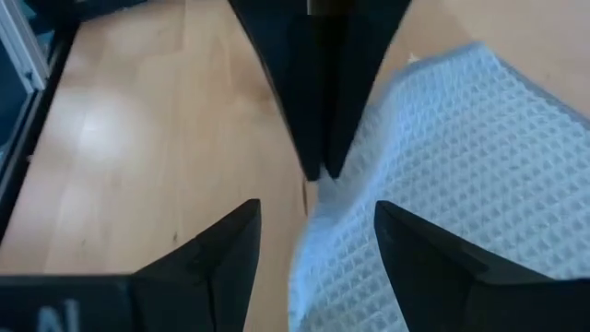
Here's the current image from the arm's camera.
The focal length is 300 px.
Query: Exercise: find the lateral displacement from the fingertips to the cloth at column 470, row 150.
Result: right by 9.9 centimeters
Query: Forward gap along the approach axis between gripper tips and the cloth?
Result: approx. 8.0 centimeters
